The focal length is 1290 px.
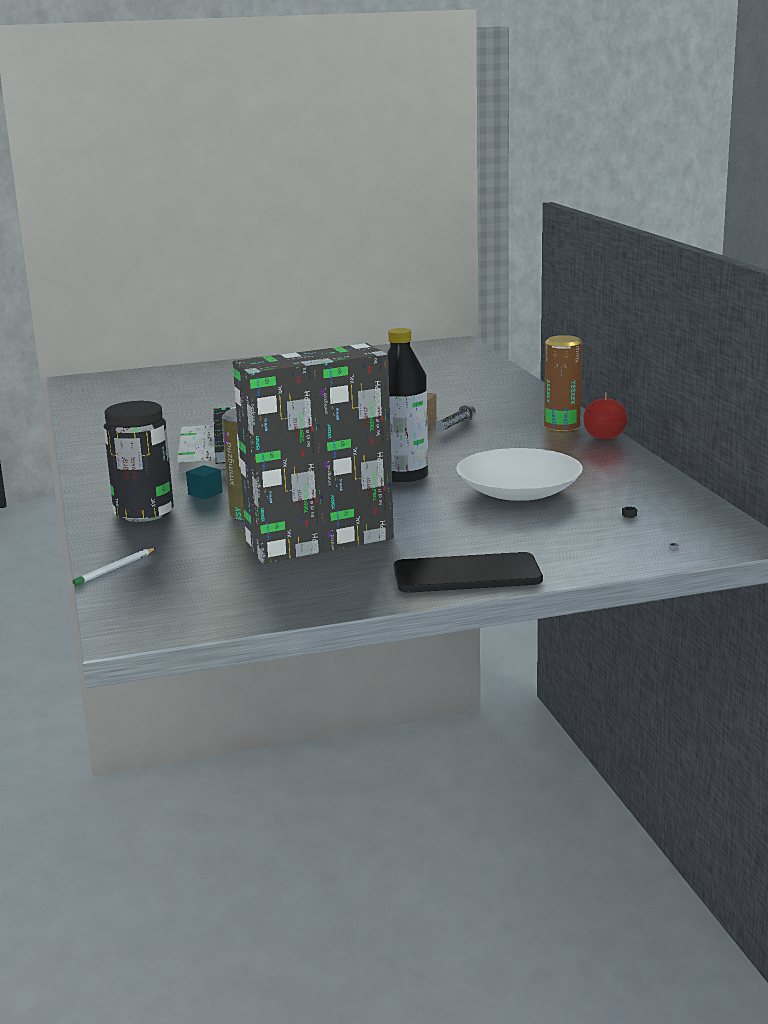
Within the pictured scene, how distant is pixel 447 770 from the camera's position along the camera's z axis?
100.34 inches

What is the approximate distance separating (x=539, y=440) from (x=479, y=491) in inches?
10.29

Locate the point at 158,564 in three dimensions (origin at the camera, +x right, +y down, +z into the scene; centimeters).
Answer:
(-25.7, 6.0, 147.3)

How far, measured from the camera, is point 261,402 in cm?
140.1

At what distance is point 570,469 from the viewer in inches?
65.67

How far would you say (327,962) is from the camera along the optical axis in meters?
2.041

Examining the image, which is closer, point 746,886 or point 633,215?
point 746,886

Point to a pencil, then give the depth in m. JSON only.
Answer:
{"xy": [112, 566], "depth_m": 1.457}

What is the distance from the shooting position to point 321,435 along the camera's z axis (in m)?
1.442

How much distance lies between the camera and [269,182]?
7.445 feet

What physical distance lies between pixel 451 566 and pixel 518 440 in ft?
1.578

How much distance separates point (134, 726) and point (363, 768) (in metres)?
0.461

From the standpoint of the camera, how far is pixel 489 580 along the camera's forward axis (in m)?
1.382

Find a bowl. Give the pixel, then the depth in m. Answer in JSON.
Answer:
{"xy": [519, 473], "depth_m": 1.705}

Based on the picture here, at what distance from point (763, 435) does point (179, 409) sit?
0.897 metres

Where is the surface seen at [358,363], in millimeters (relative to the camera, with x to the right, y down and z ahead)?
(-28, -165, 1432)

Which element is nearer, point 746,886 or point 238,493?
point 238,493

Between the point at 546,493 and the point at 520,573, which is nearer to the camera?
the point at 520,573

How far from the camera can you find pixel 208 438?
6.107 feet
